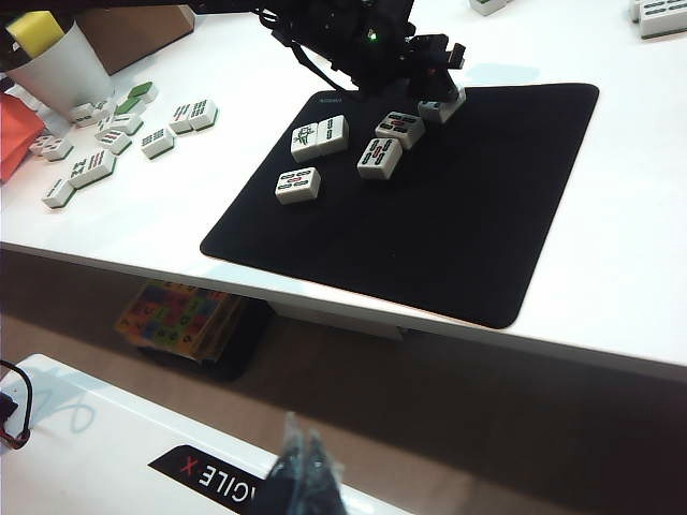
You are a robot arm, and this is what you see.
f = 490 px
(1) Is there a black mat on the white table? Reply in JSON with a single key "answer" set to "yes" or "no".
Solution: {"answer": "yes"}
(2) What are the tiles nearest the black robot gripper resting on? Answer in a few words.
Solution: On a black mat
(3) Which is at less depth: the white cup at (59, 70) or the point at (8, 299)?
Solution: The white cup at (59, 70).
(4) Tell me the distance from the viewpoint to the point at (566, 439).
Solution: 1007 millimeters.
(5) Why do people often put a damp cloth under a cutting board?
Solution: It keeps the board from sliding around while they chop.
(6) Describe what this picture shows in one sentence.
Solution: A black robot gripper reaches over a black mat on a white table, handling mahjong-style tiles, with more tiles scattered around the table.
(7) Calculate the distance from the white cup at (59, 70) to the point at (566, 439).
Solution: 1211 millimeters.
